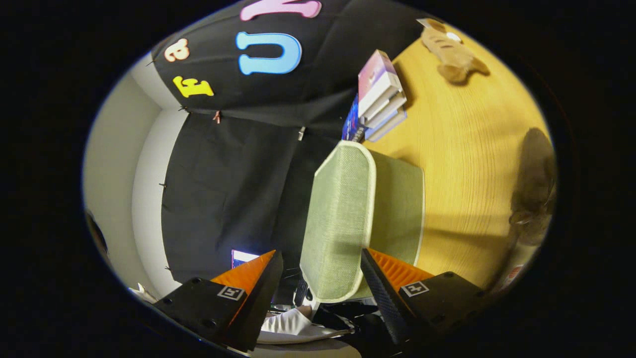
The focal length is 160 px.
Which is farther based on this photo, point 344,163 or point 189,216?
point 189,216

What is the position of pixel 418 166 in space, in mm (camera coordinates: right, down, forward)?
(195, -43, 291)

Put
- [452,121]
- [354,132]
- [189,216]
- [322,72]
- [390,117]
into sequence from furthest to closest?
[189,216] → [322,72] → [354,132] → [390,117] → [452,121]

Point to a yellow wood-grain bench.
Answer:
(472, 149)

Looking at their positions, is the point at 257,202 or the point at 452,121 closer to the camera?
the point at 452,121

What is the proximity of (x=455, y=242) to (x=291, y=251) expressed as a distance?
42.39 inches

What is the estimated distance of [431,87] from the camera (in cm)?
24.1

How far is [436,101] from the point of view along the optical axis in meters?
0.235

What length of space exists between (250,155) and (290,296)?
127.7cm

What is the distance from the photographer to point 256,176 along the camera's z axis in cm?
107.3

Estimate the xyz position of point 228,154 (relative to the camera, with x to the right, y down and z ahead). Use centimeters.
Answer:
(-70.9, -26.1, 105.9)

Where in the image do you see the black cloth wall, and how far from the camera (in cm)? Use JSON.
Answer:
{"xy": [223, 189], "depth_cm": 102.9}

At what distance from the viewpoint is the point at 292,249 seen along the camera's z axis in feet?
3.463

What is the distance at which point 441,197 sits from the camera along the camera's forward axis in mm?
217

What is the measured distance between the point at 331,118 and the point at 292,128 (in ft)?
0.982

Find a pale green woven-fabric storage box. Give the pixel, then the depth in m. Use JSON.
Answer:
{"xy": [343, 223], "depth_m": 0.192}

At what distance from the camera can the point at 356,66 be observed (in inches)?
20.51

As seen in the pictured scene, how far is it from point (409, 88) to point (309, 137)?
876mm

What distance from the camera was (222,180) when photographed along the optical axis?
1.034 metres

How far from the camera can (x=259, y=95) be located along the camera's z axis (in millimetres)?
835
